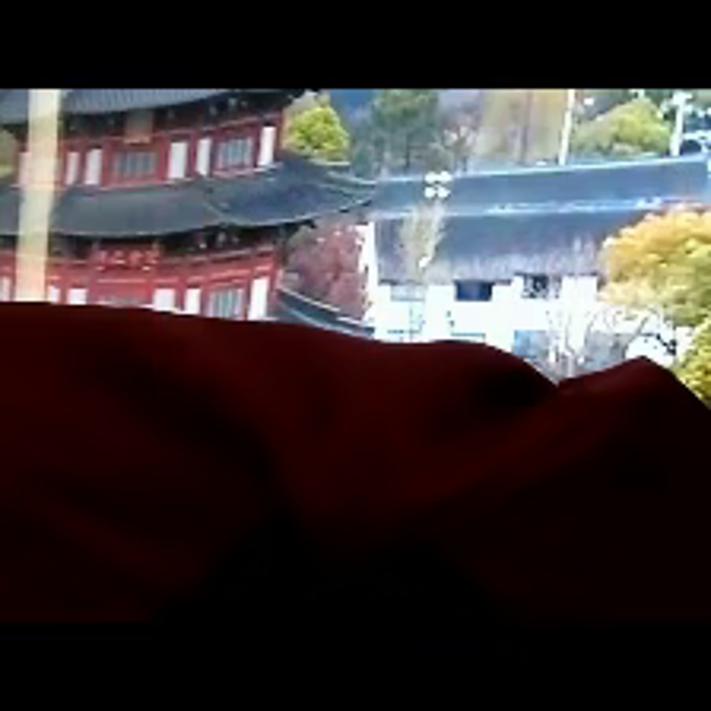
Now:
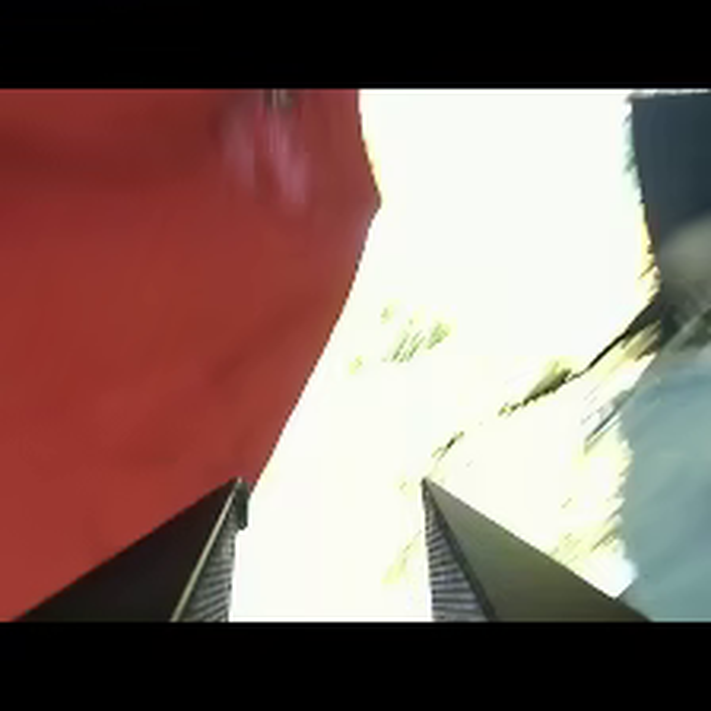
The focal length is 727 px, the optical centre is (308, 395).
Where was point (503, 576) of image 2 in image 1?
on the gripper
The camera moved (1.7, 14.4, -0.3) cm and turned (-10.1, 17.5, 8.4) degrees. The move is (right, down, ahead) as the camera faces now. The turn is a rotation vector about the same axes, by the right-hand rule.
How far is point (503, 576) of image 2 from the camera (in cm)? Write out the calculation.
Same point in image 1: it moves with the camera, so can't triangulate
Estimated depth ≈ 11.6 cm
